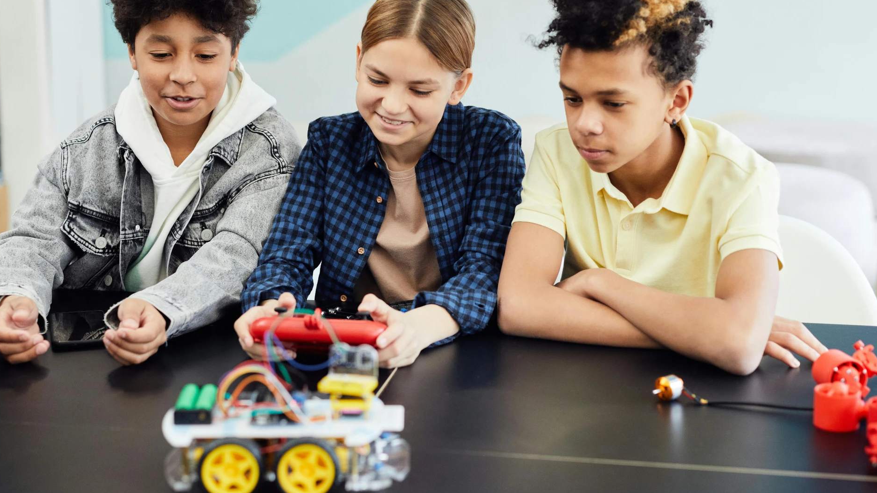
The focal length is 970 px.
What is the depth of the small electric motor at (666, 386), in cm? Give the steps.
Edge pixels: (653, 389), (683, 389)
Real size ≈ 3.5 cm
Size in the image = 683 - 653 = 30 px
Distance = focal length × real size / size in the image = 970 × 3.5 / 30 = 113.2 cm
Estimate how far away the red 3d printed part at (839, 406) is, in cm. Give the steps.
Edge pixels: (813, 406), (865, 406)
Real size ≈ 5.7 cm
Size in the image = 865 - 813 = 52 px
Distance = focal length × real size / size in the image = 970 × 5.7 / 52 = 106.3 cm
